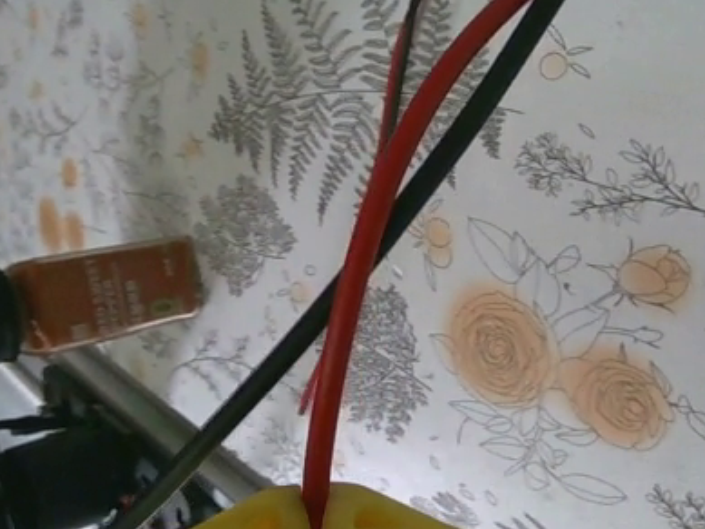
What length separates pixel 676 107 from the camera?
185 mm

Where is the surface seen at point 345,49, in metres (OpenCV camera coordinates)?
(-0.003, -0.079, 0.261)

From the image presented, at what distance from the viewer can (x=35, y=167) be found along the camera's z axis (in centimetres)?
48.4

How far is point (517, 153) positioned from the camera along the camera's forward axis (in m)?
0.22

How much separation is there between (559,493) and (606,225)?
8.7 centimetres

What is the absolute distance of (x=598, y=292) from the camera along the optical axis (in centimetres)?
20.8

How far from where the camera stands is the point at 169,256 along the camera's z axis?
1.131 ft

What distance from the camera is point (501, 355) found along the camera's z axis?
235 mm

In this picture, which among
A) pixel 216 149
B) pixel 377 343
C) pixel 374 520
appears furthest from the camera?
pixel 216 149

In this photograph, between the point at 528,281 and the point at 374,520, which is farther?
the point at 528,281

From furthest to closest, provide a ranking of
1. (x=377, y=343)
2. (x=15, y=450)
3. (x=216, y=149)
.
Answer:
(x=15, y=450) > (x=216, y=149) > (x=377, y=343)

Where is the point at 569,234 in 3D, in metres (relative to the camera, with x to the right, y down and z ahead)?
(0.063, -0.009, 0.211)

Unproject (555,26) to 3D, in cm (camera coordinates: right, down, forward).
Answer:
(5.7, -6.8, 20.3)

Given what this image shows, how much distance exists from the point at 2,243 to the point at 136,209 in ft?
0.77

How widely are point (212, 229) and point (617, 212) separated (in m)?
0.20

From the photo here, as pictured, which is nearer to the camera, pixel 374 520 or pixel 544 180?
pixel 374 520

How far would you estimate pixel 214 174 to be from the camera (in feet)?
1.09

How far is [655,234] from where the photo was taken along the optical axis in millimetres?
194

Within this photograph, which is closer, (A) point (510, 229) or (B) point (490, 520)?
(A) point (510, 229)

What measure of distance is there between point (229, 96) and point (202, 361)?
0.14m

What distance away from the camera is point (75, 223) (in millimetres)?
451

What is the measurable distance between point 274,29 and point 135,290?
0.14m

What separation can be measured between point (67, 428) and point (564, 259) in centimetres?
36.4
